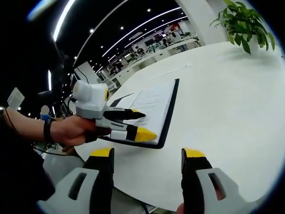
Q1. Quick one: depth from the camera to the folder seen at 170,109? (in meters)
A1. Seen from the camera, the folder seen at 170,109 lies at a depth of 0.269 m.

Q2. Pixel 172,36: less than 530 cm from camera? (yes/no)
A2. Yes

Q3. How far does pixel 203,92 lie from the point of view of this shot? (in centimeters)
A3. From the viewpoint of this photo, pixel 203,92 is 24.2 cm away.

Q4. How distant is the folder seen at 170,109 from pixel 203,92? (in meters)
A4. The vector from pixel 203,92 to the folder seen at 170,109 has a length of 0.115 m.

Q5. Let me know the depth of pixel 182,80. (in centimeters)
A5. Pixel 182,80 lies at roughly 36.7 cm from the camera.

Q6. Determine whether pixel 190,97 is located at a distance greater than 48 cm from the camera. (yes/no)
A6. No

